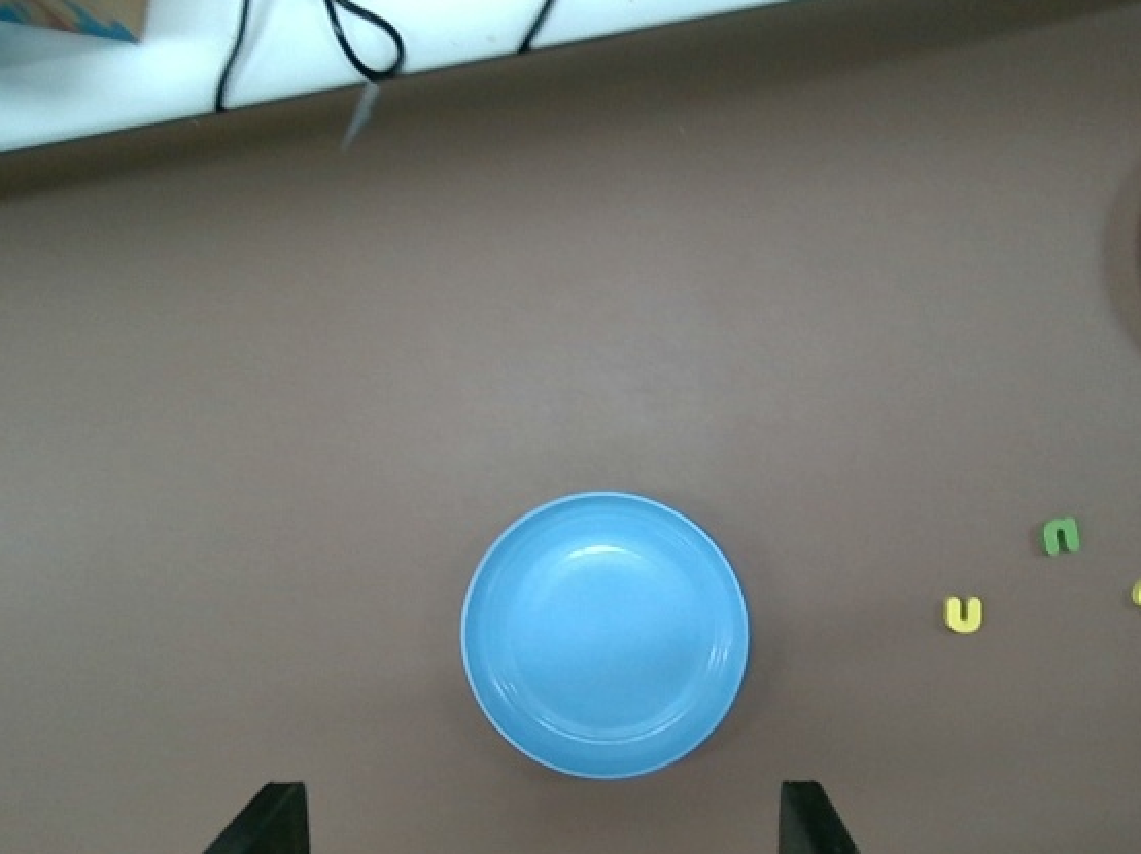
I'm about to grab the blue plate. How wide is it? 7.8 inches
